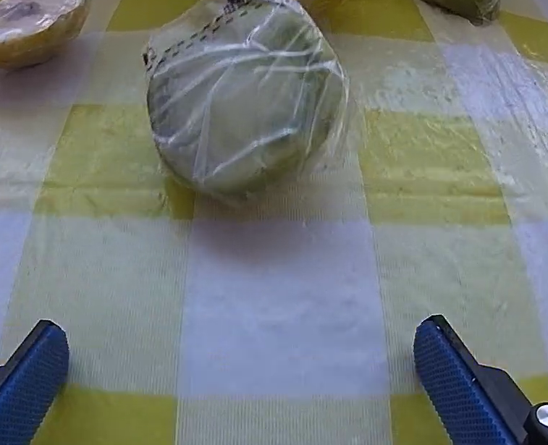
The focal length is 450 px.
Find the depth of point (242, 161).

12.2 cm

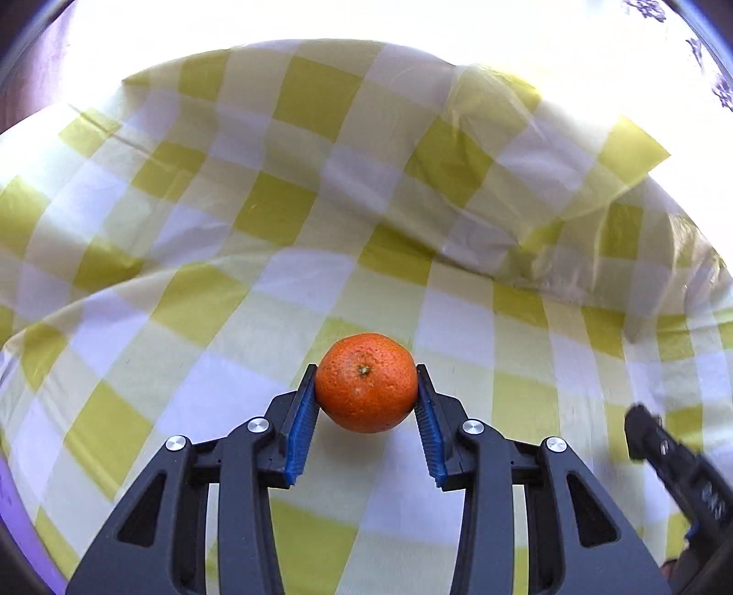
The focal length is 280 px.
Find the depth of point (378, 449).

12.7 cm

